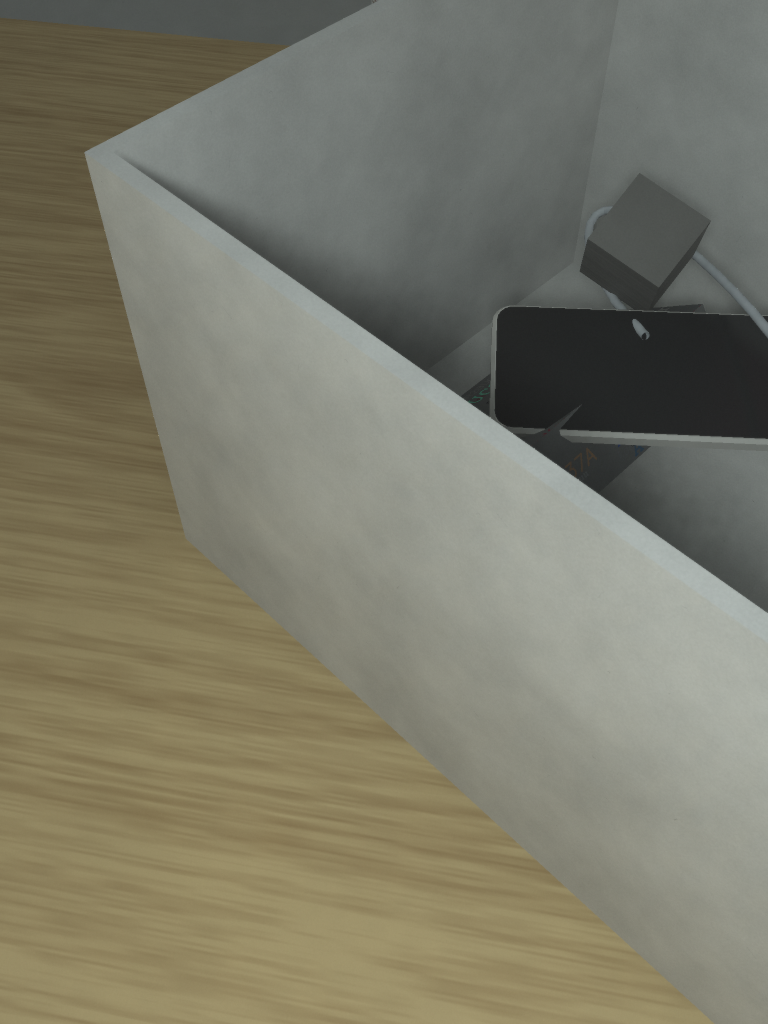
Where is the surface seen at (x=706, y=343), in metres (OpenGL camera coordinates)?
(0.144, 0.075, -0.478)

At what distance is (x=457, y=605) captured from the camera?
1.146 ft

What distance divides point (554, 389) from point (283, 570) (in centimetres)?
14.1

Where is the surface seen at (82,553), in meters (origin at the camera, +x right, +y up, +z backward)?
(-0.148, -0.020, -0.526)

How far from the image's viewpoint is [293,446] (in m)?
0.371

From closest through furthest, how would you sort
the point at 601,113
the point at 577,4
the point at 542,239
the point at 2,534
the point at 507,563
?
1. the point at 507,563
2. the point at 577,4
3. the point at 2,534
4. the point at 601,113
5. the point at 542,239

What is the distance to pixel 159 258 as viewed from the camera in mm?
361

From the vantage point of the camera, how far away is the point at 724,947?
1.157 feet

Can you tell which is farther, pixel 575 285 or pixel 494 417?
pixel 575 285

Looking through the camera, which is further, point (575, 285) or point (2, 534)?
point (575, 285)

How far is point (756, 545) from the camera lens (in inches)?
20.60

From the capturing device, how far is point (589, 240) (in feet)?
1.542

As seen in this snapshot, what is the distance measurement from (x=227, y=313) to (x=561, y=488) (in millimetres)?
136

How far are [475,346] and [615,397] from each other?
0.156 meters

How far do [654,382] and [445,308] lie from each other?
0.469 feet

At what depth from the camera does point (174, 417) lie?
0.441 meters

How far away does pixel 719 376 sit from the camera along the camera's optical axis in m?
0.469
